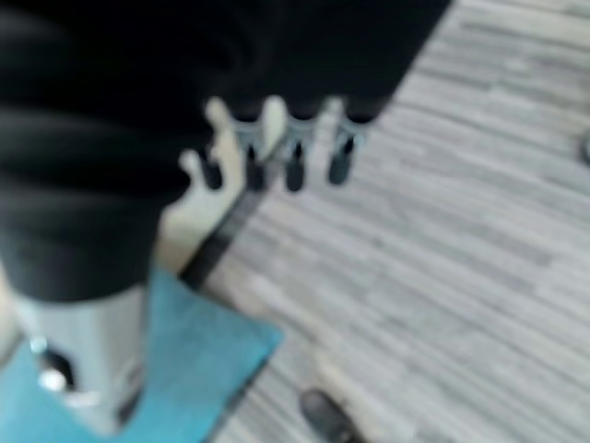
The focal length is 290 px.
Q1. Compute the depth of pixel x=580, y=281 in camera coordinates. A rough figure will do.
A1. around 522 millimeters

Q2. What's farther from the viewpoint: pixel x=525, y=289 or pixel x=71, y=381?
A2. pixel x=525, y=289

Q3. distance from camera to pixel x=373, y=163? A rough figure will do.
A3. around 724 millimeters

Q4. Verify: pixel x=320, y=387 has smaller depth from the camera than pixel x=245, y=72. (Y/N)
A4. N

